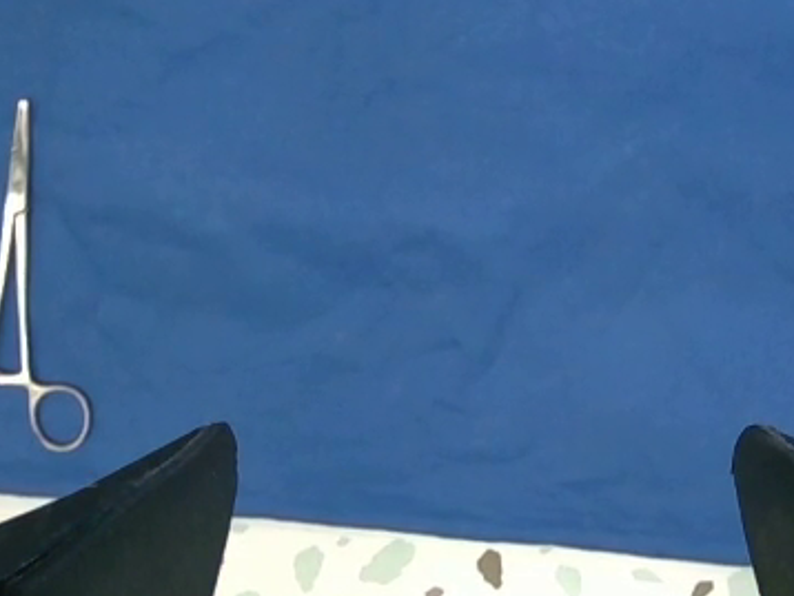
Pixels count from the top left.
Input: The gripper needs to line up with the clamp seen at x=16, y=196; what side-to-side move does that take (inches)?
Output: The left/right displacement of the clamp seen at x=16, y=196 relative to the tool tip is 7.4 in to the left.
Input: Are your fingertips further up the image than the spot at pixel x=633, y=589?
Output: Yes.
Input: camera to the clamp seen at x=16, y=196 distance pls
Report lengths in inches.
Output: The clamp seen at x=16, y=196 has a depth from the camera of 13.5 in.
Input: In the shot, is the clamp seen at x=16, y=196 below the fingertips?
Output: No.
